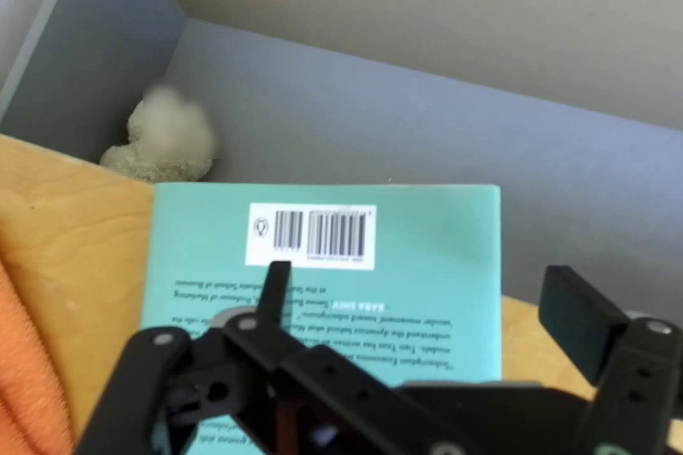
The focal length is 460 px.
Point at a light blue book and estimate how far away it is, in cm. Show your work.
Pixel: (391, 247)
Opposite edges: (146, 283), (500, 285)
Size in the image = sqrt((500 - 146)**2 + (285 - 283)**2) = 354 px
Actual size ~ 15.4 cm
Depth = focal length * actual size / size in the image = 460 * 15.4 / 354 = 20.0 cm
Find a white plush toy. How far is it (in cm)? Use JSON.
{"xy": [169, 152], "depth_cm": 43.5}
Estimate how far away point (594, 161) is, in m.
0.432
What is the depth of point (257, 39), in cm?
52.0
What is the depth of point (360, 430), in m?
0.076
